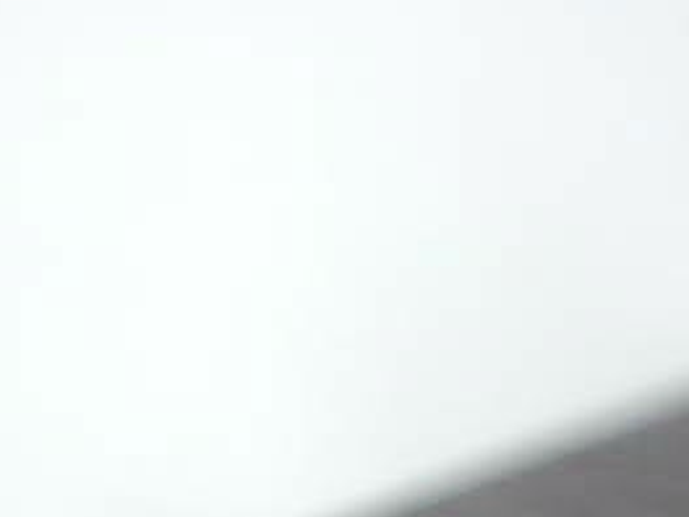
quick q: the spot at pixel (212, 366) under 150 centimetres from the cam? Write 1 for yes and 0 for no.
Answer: 1
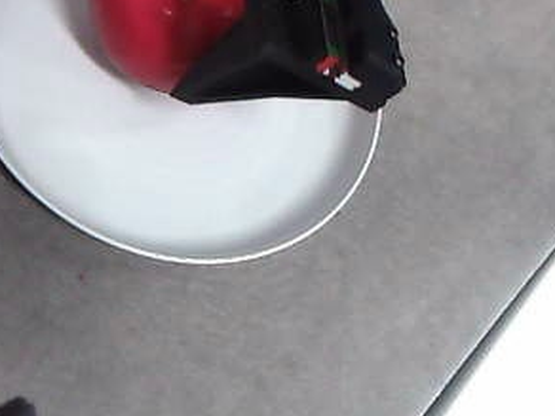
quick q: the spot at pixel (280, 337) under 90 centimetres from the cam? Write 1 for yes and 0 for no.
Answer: 1
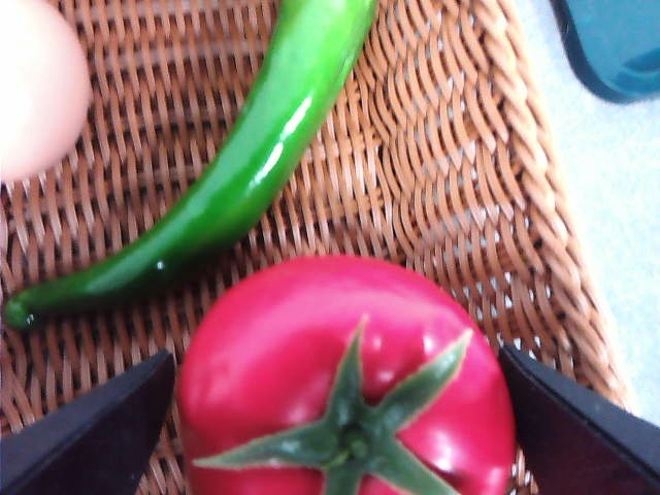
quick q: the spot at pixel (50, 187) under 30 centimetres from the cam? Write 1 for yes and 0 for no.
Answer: 1
